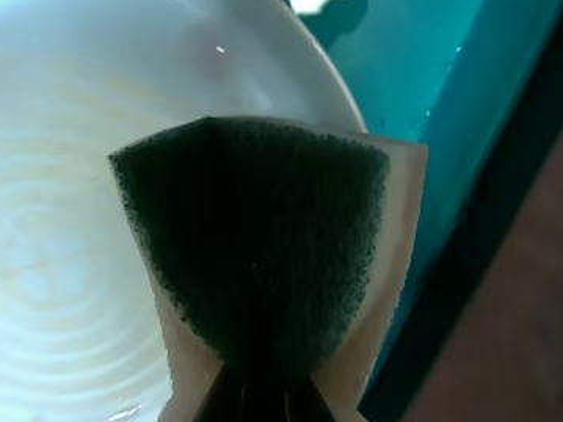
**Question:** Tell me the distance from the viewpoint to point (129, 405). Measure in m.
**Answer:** The camera is 0.163 m from point (129, 405).

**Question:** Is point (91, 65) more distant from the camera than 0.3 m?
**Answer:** no

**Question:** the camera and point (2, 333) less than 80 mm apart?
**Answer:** no

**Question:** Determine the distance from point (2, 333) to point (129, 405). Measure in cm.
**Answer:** Looks like 4.5 cm.

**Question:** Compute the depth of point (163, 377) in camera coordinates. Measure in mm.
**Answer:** Around 160 mm.

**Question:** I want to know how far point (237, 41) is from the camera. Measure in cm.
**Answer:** It's about 13.1 cm away.

